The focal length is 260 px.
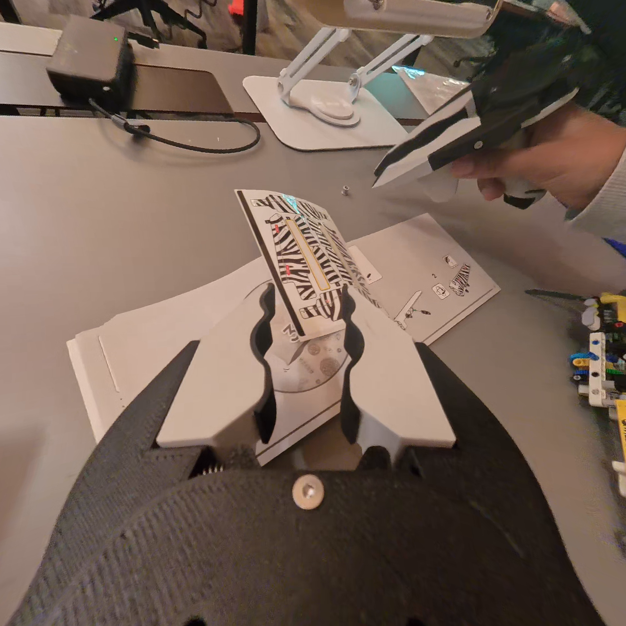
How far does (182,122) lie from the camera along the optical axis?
0.296 meters

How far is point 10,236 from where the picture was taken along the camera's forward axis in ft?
0.620

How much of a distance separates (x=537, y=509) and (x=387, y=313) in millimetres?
194

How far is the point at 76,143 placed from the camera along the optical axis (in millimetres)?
244

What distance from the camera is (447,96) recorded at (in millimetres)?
547

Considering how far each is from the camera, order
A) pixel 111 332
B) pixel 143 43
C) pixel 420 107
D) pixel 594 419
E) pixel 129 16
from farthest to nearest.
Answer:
1. pixel 129 16
2. pixel 420 107
3. pixel 143 43
4. pixel 594 419
5. pixel 111 332

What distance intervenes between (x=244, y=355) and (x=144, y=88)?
396mm

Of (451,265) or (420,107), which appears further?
(420,107)

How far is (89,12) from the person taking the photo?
1.622 metres

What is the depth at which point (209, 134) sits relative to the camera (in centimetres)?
29.9

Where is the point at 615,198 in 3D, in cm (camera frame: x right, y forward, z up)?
(24.2, 21.0, 9.2)

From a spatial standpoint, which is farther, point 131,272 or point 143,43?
point 143,43

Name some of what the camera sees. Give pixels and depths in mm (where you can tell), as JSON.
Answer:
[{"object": "open instruction booklet", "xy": [423, 271], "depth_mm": 280}, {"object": "part-built lego model", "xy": [599, 369], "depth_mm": 233}, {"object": "black box", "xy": [91, 64], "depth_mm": 270}, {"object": "zebra-striped sticker sheet", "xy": [301, 250], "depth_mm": 208}, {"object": "black cable", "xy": [203, 150]}]

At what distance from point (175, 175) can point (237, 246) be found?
0.103 m

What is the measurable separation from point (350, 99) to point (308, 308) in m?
0.411

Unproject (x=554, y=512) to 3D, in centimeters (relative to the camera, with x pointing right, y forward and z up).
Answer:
(17.9, 19.4, -14.7)

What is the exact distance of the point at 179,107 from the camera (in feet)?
1.016

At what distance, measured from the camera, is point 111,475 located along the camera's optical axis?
0.056 meters
